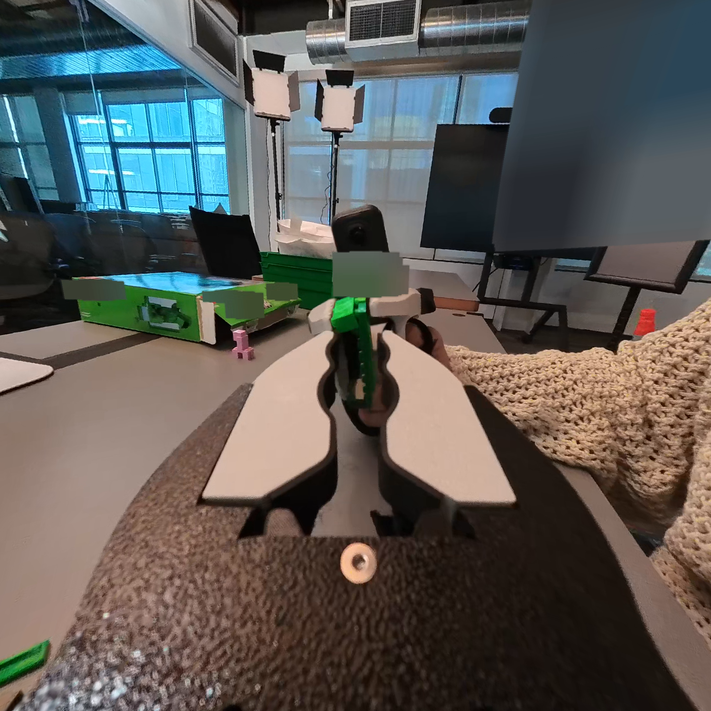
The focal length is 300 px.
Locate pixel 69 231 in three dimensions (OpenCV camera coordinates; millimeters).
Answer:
(-2855, -1240, 2977)

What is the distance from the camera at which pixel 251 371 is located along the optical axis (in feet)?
1.274

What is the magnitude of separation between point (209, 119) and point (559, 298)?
5.219 meters

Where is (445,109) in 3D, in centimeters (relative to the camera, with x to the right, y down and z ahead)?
(107.6, -293.5, 355.8)

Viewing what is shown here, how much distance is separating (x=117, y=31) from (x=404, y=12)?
92.35 inches

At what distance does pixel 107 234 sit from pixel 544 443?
4.363 m

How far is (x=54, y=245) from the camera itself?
2583 millimetres

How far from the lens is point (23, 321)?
7.207ft

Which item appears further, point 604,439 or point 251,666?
point 604,439

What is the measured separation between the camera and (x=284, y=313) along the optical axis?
0.574 meters

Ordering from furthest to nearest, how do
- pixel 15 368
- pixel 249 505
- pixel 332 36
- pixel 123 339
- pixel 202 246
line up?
pixel 332 36
pixel 202 246
pixel 123 339
pixel 15 368
pixel 249 505

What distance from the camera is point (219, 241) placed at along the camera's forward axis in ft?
4.683

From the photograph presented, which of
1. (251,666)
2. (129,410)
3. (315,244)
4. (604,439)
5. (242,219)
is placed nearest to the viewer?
(251,666)

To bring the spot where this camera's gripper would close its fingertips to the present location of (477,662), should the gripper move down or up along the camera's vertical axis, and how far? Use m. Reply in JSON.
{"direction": "down", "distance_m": 0.050}

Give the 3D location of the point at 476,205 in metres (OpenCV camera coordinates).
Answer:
(1.043, -1.295, 2.573)

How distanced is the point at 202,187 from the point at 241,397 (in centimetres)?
550.6

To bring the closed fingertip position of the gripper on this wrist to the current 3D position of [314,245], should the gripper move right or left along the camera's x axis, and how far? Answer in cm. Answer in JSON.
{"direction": "left", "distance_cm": 9.2}

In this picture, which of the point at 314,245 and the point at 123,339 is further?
the point at 314,245

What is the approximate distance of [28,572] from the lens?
148mm

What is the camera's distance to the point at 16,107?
3.830 metres

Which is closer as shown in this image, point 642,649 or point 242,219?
point 642,649

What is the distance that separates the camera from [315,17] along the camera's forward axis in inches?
128.31

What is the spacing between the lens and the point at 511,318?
3700 millimetres

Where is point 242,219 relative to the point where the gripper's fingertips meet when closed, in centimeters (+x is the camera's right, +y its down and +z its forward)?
(-60.9, -72.6, 146.7)

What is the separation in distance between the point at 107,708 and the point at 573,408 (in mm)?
322

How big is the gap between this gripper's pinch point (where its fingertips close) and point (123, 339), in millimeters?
484

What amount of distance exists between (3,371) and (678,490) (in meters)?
0.675
